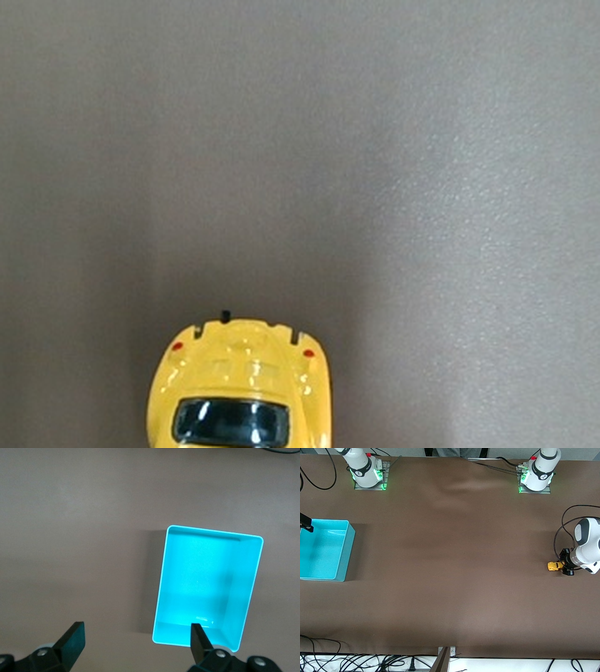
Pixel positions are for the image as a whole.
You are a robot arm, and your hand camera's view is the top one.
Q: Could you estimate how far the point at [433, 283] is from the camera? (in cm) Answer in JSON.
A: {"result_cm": 17.0}
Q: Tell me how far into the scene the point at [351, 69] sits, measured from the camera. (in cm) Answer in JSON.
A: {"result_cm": 17.3}
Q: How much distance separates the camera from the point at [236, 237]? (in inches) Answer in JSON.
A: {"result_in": 6.8}
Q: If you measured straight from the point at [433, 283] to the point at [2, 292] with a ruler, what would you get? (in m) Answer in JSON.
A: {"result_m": 0.116}
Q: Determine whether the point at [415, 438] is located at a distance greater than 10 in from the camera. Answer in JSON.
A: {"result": false}
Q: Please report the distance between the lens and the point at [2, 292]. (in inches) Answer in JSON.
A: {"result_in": 6.8}
